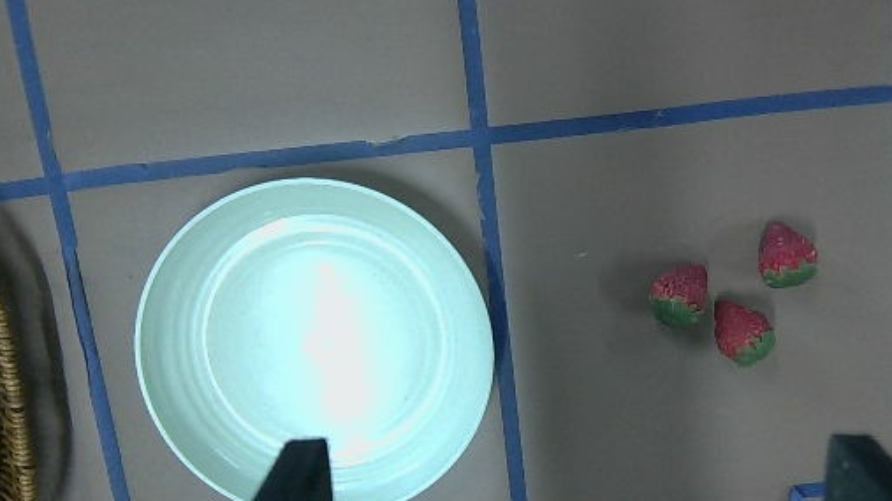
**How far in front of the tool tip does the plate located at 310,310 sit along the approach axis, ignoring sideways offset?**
Roughly 300 millimetres ahead of the tips.

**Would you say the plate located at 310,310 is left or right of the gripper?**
Confirmed: left.

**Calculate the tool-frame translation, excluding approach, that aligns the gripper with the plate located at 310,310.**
The gripper should go 135 millimetres to the left and 53 millimetres down.

